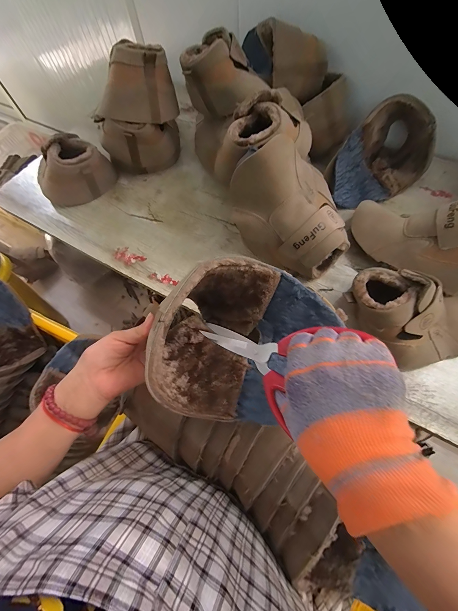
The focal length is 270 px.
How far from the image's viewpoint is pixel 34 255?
1132 millimetres

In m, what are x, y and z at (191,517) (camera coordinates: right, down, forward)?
(-0.035, 0.197, 0.248)

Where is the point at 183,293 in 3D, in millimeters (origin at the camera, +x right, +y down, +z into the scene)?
(-47, -12, 274)

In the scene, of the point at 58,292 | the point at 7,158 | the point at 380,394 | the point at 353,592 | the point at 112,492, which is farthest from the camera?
the point at 7,158

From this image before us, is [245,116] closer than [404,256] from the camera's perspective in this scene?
Yes

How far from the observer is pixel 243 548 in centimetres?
26.2

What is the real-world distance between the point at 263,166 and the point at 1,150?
168.5 cm

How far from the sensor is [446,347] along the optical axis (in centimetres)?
42.4

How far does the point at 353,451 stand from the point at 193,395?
0.546 feet

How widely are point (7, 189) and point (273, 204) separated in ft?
2.228

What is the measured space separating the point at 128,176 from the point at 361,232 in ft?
1.799

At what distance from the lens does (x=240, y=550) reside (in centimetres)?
25.5

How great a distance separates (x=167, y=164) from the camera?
2.111 ft

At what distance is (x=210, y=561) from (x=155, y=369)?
164mm

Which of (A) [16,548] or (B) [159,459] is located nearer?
(A) [16,548]

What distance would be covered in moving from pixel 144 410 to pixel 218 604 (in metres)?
0.210

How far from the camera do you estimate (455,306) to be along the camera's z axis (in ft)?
1.440

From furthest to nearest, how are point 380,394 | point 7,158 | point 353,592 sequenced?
point 7,158
point 353,592
point 380,394

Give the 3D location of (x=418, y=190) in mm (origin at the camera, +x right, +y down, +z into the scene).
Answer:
(426, -258, 597)

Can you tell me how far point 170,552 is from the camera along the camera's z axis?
0.666 ft

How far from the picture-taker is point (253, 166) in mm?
375

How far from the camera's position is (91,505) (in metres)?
0.227

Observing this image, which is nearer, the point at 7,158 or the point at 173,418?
the point at 173,418
